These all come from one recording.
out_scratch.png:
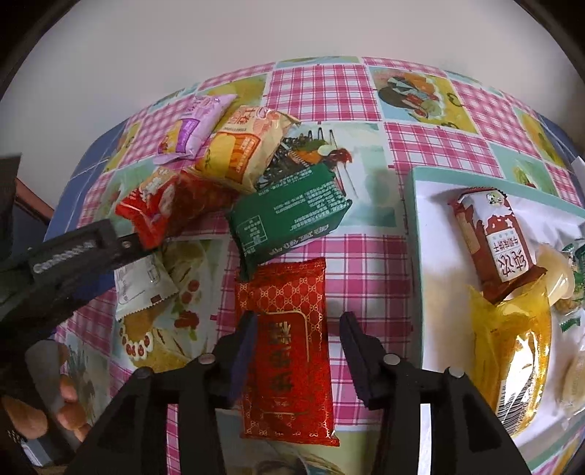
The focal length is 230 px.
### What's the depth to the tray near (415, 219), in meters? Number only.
0.110

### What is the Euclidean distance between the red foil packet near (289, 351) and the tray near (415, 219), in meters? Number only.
0.099

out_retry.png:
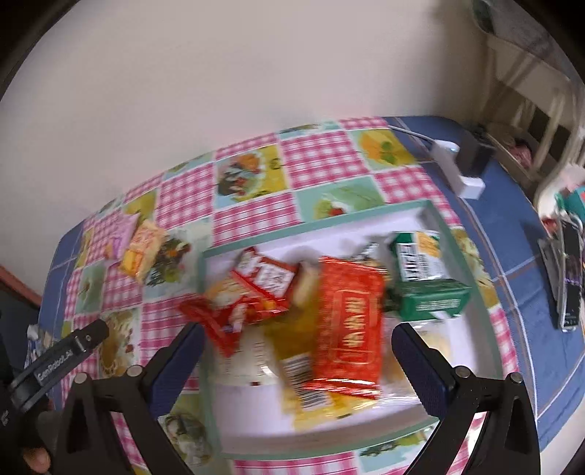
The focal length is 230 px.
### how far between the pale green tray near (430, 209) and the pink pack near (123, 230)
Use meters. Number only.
0.476

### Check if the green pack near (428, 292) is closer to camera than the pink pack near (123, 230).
yes

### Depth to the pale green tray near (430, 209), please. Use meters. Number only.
0.238

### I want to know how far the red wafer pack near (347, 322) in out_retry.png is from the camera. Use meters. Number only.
0.167

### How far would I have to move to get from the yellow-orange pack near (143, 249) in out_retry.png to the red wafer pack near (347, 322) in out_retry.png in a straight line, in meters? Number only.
0.287

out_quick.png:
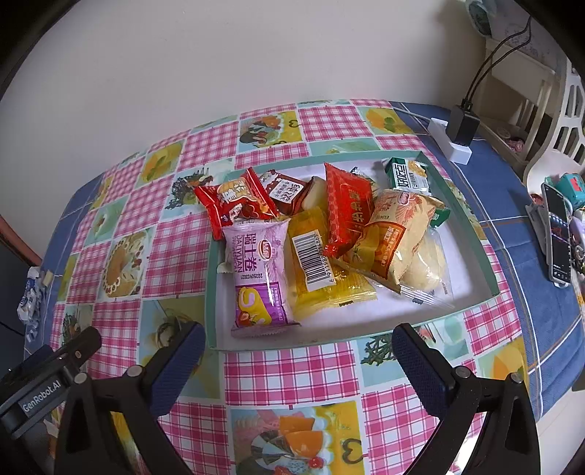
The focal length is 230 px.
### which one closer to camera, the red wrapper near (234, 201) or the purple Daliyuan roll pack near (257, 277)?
purple Daliyuan roll pack

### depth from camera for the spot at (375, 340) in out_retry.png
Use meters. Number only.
0.158

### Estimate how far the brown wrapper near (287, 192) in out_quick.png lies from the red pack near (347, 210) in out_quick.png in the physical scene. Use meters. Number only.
0.085

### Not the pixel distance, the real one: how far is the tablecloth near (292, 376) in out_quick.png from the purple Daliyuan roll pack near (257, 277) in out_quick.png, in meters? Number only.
0.094

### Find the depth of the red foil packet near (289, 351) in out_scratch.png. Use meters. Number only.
0.115

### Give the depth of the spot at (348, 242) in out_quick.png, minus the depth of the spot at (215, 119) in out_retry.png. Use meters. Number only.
-0.156

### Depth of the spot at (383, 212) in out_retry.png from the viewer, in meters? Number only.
0.246

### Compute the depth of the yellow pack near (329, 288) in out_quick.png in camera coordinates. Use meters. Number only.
0.186

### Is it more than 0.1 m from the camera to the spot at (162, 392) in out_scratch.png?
no

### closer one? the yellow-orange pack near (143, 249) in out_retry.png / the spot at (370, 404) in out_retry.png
spot at (370, 404) in out_retry.png

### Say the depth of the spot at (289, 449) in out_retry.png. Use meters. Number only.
0.157

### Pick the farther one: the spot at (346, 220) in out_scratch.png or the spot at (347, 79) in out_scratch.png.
spot at (347, 79) in out_scratch.png

